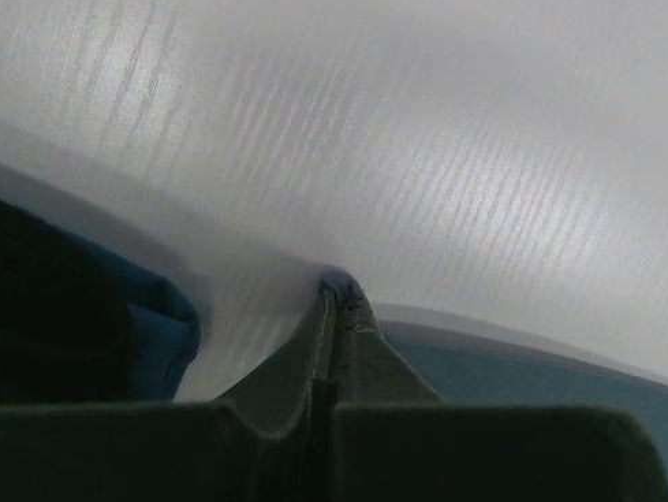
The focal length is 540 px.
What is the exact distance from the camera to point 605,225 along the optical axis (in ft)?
0.518

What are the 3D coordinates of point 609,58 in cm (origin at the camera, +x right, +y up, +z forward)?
(7.8, 5.4, 14.4)

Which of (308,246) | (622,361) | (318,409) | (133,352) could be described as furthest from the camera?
(622,361)

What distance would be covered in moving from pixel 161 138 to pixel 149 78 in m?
0.014

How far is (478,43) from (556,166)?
4.2 centimetres

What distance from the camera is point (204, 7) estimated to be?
12.7 centimetres

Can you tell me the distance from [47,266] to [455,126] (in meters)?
0.103

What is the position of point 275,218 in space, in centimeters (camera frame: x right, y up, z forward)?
(-1.5, 0.9, 14.4)

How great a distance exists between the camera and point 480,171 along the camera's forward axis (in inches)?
5.82

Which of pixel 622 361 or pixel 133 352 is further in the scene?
pixel 622 361

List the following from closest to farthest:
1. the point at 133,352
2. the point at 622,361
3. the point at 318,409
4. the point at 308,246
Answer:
the point at 318,409, the point at 133,352, the point at 308,246, the point at 622,361

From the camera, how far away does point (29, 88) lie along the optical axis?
0.127 metres

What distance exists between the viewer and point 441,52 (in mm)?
138

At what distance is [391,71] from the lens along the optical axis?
5.40 inches

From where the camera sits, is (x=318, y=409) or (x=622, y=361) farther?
(x=622, y=361)

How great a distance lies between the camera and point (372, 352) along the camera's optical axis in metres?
0.098

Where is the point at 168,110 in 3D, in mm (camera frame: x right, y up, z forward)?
(-40, 34, 133)

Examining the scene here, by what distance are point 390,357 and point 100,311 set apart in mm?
60

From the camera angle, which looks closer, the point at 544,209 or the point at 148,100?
the point at 148,100

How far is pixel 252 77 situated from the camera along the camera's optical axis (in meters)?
0.133

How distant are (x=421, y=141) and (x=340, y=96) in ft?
0.082

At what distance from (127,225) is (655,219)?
154 mm

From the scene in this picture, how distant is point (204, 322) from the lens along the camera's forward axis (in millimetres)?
149
